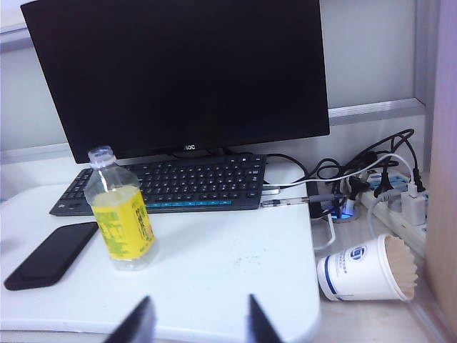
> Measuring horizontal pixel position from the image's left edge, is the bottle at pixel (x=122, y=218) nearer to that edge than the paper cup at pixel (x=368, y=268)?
Yes.
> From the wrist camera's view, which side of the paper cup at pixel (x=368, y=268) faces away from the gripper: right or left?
Right.
